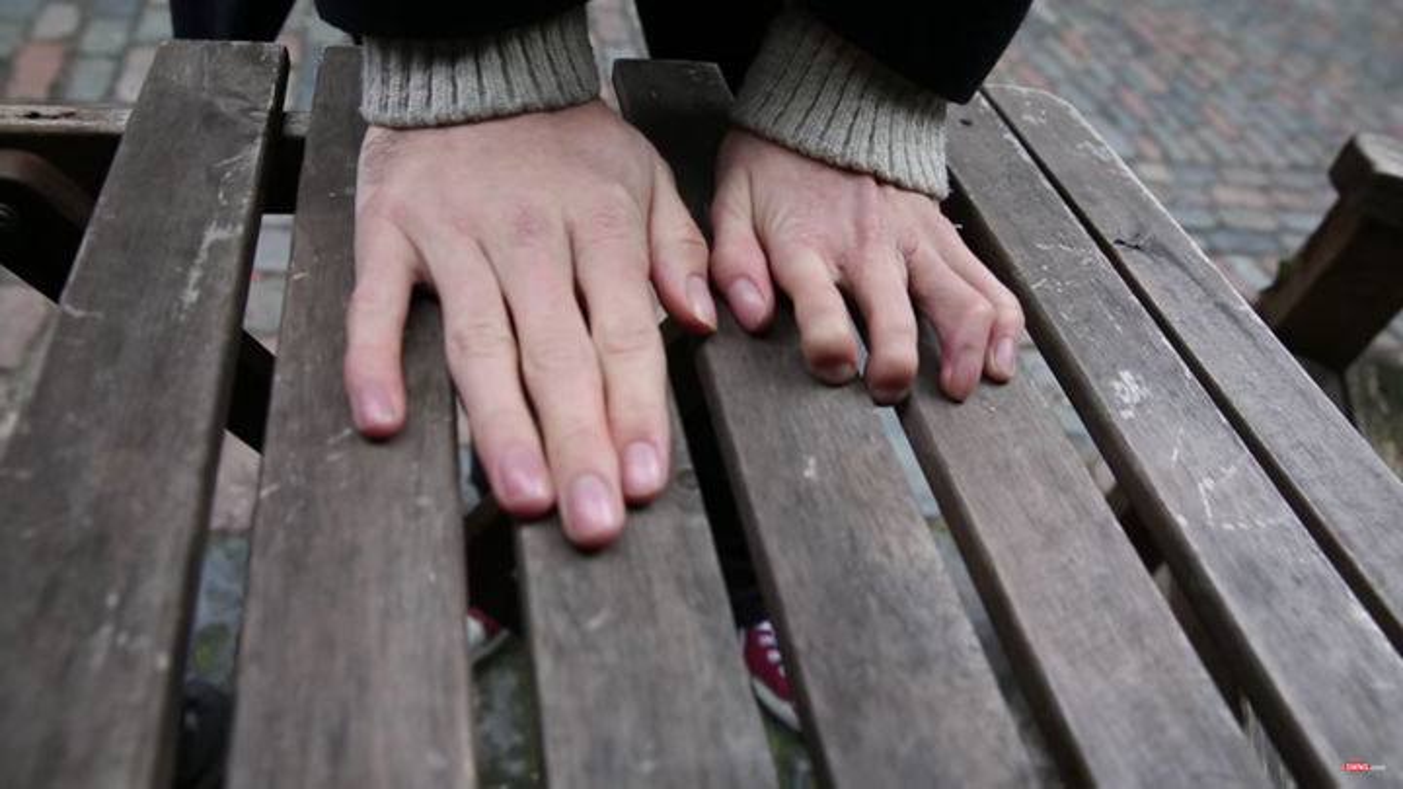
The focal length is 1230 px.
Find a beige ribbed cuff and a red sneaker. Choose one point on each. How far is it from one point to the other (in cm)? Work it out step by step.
Beige ribbed cuff: at (480, 75), depth ≈ 48.9 cm
Red sneaker: at (768, 673), depth ≈ 77.6 cm
Offset in the image plane ≈ 33.0 cm
Depth offset = 77.6 - 48.9 = 28.7 cm
Straight-line distance = sqrt(offset in the image plane^2 + depth offset^2) = sqrt(33.0^2 + 28.7^2) = 43.7 cm
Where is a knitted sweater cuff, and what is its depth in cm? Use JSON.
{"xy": [842, 108], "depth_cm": 52.6}
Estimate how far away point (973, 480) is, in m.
0.436
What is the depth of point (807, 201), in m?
0.509
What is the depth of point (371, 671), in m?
0.357
